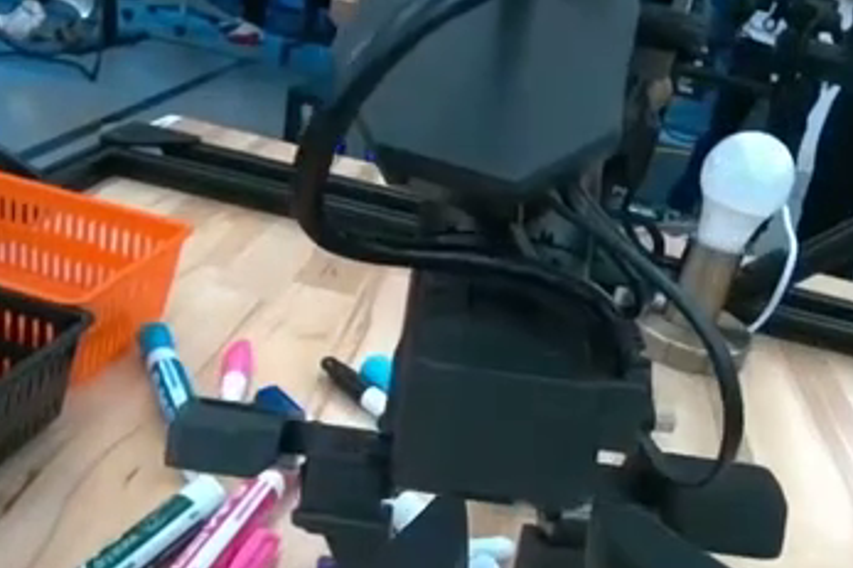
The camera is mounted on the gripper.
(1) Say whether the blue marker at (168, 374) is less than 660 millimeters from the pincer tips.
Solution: Yes.
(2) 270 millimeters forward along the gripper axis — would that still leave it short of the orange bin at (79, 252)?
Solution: Yes.
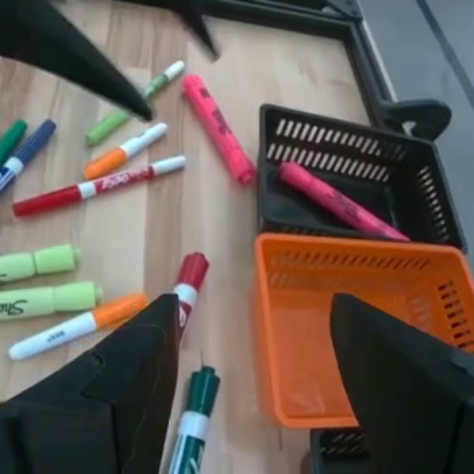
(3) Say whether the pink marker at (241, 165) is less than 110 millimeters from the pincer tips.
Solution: No.
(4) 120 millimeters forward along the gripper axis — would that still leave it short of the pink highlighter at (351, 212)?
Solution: Yes.
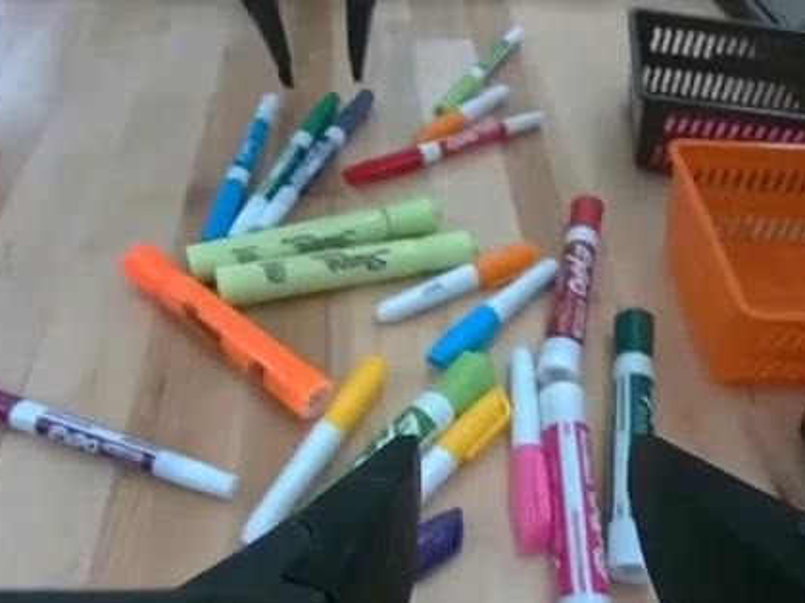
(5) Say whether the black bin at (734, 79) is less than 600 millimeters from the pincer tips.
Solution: Yes.
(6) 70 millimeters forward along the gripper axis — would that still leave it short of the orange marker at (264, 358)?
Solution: Yes.
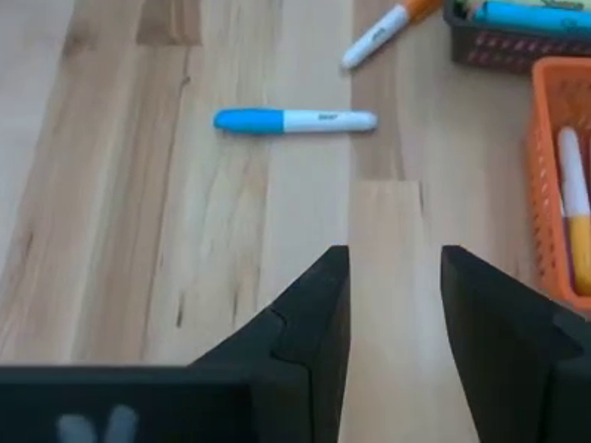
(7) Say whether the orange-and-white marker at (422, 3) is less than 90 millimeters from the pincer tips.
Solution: No.
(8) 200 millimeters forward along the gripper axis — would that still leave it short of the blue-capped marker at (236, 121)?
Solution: No.
